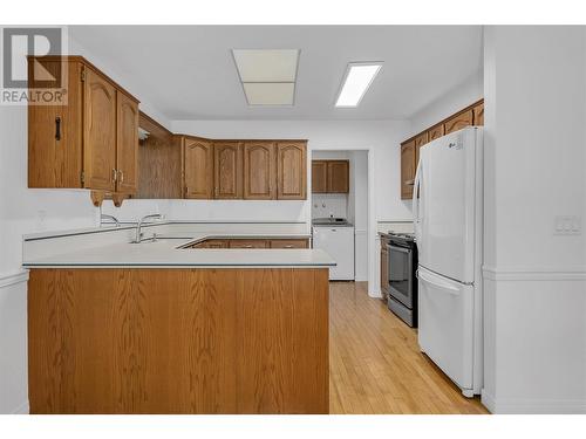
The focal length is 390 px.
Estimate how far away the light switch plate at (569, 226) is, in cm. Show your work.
Edges: (554, 225), (581, 225)
True size ≈ 16.4 cm
Apparent size = 581 - 554 = 27 px
Depth = focal length × true size / apparent size = 390 × 16.4 / 27 = 236.9 cm
